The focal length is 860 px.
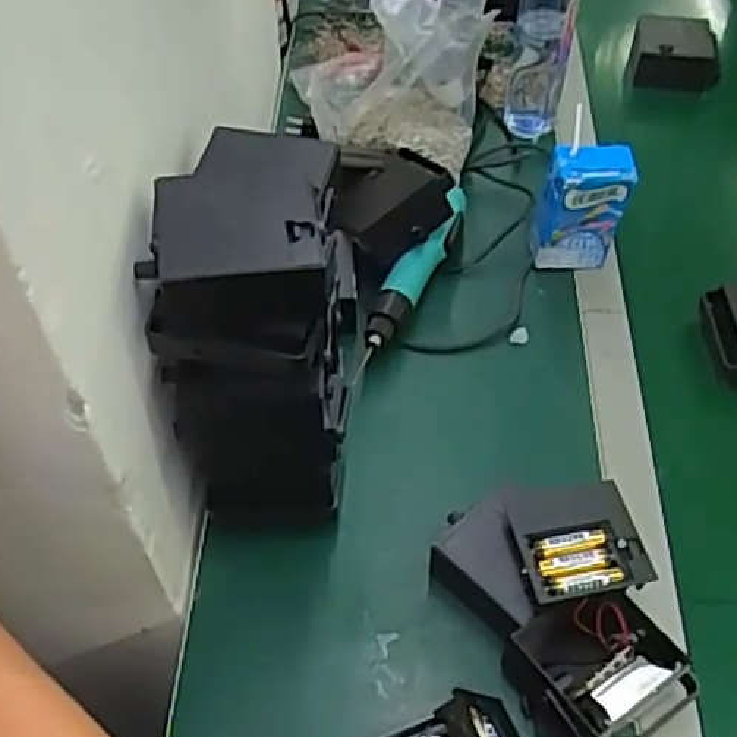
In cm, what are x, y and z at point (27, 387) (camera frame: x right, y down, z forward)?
(-15.6, 1.0, 40.2)

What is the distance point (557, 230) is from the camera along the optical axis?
0.765 m

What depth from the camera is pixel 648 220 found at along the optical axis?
102.1cm

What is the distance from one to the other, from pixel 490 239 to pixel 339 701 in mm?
463

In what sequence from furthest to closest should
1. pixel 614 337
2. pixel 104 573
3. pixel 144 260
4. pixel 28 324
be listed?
pixel 614 337 > pixel 104 573 > pixel 144 260 > pixel 28 324

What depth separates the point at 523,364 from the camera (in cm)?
74.4

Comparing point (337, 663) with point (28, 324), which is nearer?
point (28, 324)

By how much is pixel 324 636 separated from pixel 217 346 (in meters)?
0.223

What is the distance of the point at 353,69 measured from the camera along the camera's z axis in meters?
0.970

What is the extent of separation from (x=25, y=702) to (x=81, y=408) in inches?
6.19

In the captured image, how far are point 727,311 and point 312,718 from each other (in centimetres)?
48.3

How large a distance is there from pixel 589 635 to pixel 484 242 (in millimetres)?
406

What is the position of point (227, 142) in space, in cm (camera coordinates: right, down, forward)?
(-9.2, -14.7, 59.0)

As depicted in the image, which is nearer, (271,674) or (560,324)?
(271,674)

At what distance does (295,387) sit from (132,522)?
0.123 metres

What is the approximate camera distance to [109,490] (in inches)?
18.65

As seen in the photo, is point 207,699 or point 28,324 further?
point 207,699

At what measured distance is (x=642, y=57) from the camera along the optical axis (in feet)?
3.308

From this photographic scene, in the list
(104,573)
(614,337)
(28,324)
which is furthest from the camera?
(614,337)

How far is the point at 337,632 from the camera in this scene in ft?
1.881

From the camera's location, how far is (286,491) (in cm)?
58.7

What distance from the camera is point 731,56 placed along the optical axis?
4.432 feet

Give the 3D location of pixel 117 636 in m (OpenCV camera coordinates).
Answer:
(-0.179, 0.194, 0.608)
